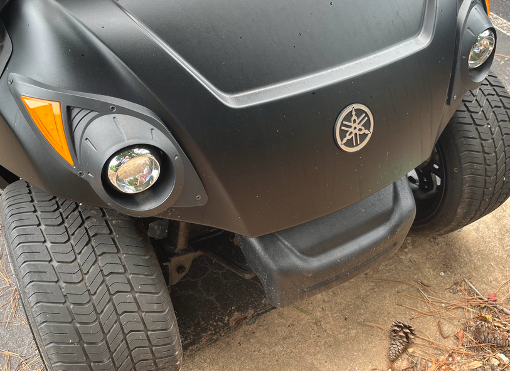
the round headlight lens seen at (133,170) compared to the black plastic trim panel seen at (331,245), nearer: round headlight lens
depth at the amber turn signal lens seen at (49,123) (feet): 3.4
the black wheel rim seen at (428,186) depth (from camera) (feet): 5.5
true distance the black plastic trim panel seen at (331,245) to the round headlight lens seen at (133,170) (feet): 1.3
